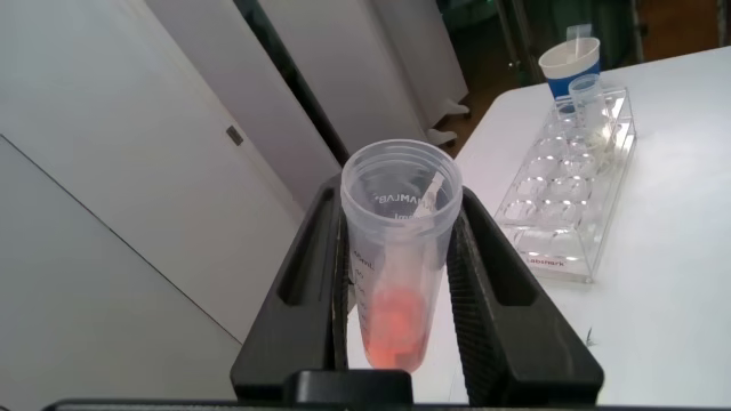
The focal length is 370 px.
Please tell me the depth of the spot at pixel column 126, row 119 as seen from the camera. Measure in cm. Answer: 78.6cm
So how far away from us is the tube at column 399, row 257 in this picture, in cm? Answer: 10.3cm
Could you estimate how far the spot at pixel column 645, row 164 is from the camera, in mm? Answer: 414mm
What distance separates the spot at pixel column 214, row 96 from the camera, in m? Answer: 0.803m
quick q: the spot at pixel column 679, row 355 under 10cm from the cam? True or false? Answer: false
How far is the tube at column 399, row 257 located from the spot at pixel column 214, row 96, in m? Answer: 0.812m
